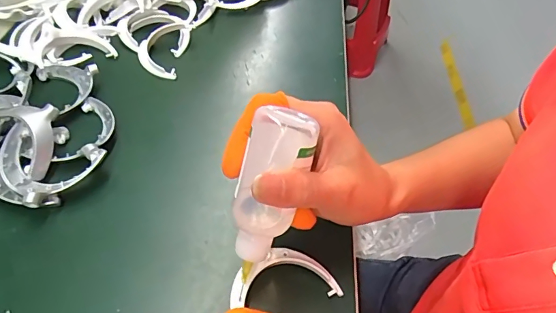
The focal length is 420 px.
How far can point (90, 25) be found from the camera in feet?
1.426

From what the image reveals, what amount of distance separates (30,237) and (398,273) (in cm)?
37.7

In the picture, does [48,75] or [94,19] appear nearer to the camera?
[48,75]

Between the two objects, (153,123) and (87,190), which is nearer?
(87,190)

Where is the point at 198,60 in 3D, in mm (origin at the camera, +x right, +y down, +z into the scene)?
(-79, -96, 415)

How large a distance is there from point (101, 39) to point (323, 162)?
298 millimetres

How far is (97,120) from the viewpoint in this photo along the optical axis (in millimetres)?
355

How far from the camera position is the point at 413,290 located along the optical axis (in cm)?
44.9

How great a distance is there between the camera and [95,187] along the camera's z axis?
12.11 inches

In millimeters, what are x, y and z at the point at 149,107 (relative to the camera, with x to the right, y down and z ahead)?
(-113, -43, 367)

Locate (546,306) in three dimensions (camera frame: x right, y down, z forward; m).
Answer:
(0.127, 0.071, 0.197)

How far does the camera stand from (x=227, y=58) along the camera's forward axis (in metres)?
0.424

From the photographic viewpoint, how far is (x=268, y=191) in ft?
0.641

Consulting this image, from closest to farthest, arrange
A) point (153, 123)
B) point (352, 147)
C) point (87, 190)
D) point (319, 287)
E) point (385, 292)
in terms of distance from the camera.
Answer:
1. point (352, 147)
2. point (319, 287)
3. point (87, 190)
4. point (153, 123)
5. point (385, 292)

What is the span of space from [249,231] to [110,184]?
0.453 ft

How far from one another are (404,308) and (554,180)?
0.876 feet

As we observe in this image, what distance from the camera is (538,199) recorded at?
0.224 m

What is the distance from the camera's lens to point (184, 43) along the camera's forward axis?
421mm

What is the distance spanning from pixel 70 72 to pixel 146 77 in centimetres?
6.5

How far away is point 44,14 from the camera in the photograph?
1.369 feet

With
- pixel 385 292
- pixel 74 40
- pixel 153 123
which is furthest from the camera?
pixel 385 292

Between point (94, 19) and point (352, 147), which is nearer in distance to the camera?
point (352, 147)

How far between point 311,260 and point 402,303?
232 mm
